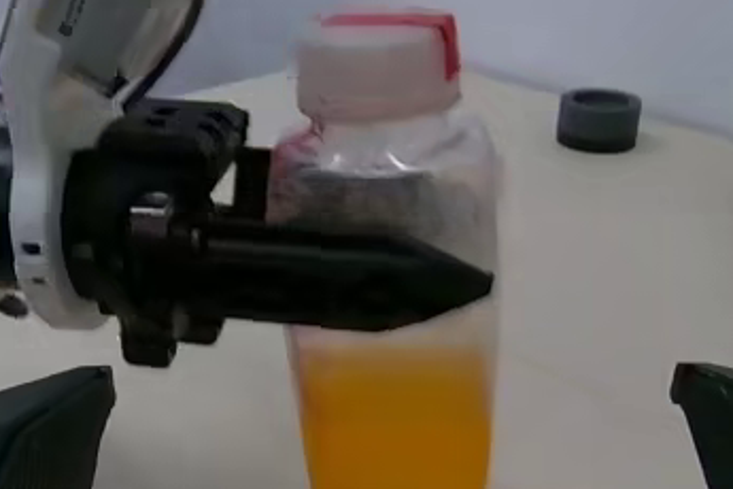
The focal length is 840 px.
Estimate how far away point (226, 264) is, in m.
0.220
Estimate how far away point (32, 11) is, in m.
0.202
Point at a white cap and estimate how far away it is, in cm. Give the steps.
Position in the image: (370, 64)
Edge pixels: (298, 66), (459, 66)
Size in pixels = 459 - 298 = 161 px
Real size ~ 4.1 cm
Depth = focal length * real size / size in pixels = 840 * 4.1 / 161 = 21.4 cm
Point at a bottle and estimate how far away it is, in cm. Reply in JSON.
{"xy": [389, 156], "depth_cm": 20.9}
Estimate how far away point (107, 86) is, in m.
0.220
